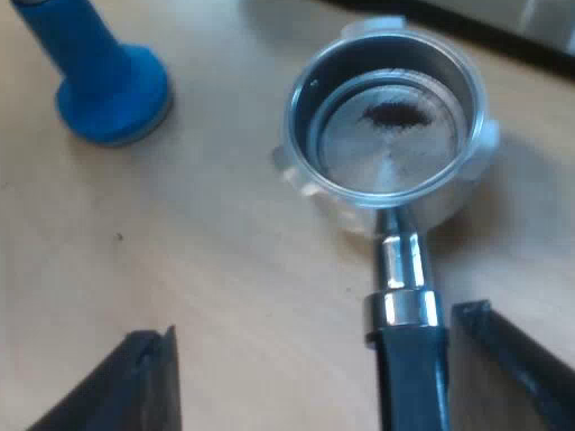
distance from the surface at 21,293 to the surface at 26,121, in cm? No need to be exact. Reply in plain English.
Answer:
Straight-line distance, the surface at 21,293 to the surface at 26,121: 9 centimeters.
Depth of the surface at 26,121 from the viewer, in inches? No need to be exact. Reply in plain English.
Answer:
Seen from the camera, the surface at 26,121 lies at a depth of 13 inches.
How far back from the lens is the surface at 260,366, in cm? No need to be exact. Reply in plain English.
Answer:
Looking through the camera, the surface at 260,366 is about 24 centimeters away.
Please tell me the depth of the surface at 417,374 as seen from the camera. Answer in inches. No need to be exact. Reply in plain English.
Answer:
The camera is separated from the surface at 417,374 by 7 inches.
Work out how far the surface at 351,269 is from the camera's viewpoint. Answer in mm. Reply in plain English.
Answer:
The surface at 351,269 has a depth from the camera of 246 millimeters.
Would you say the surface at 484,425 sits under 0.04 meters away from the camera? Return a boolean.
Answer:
False
